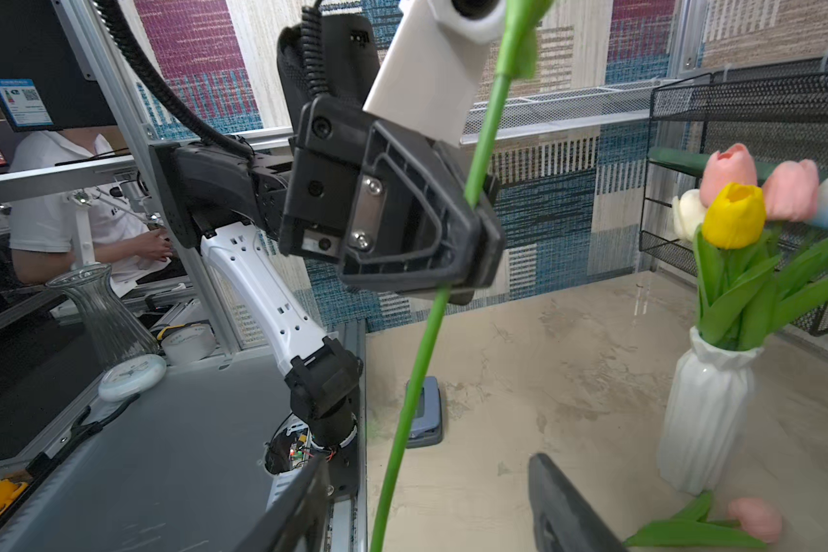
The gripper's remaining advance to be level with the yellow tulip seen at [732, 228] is 6.7in.
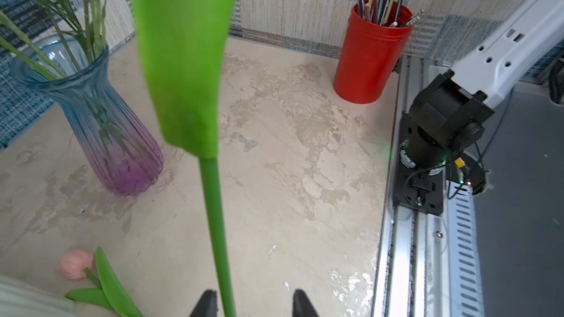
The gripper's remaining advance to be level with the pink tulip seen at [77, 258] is 7.4in.
